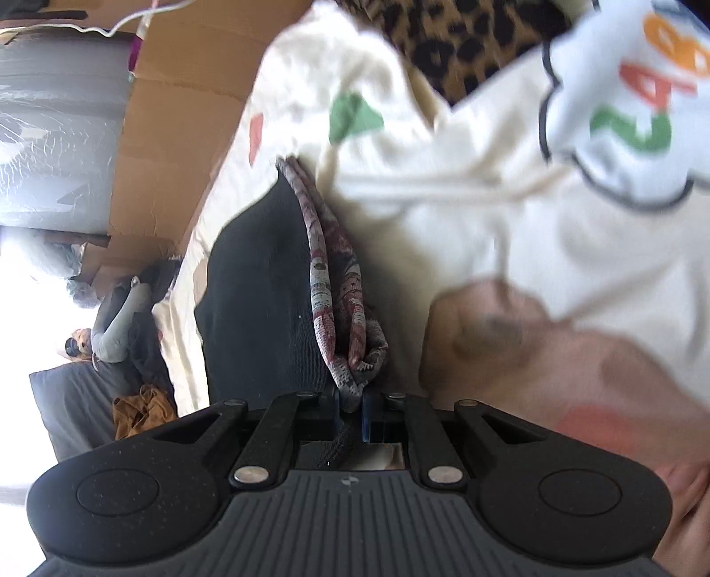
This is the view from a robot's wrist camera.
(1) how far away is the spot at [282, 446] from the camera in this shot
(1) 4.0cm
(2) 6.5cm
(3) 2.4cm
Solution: 2
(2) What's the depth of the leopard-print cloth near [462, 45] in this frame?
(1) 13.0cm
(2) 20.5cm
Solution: 1
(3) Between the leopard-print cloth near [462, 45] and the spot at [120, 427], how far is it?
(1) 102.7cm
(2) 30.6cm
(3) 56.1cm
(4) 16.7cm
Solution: 1
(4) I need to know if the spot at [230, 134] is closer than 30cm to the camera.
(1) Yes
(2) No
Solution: 2
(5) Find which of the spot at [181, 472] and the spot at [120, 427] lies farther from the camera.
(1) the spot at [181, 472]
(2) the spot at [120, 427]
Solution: 2
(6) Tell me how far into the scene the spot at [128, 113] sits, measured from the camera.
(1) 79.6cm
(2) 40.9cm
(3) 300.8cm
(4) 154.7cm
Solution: 2
